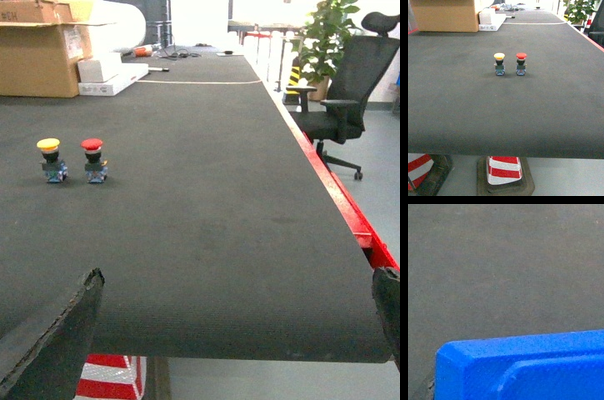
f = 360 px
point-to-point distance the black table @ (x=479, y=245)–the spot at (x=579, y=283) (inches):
7.6
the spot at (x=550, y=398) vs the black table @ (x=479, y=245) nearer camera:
spot at (x=550, y=398)
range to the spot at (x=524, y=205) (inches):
30.4
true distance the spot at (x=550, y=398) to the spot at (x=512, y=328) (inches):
15.7
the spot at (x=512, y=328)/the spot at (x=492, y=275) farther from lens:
spot at (x=492, y=275)
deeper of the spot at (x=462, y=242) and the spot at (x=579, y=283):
spot at (x=462, y=242)
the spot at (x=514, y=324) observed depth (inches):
18.6
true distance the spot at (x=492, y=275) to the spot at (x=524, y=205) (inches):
11.0
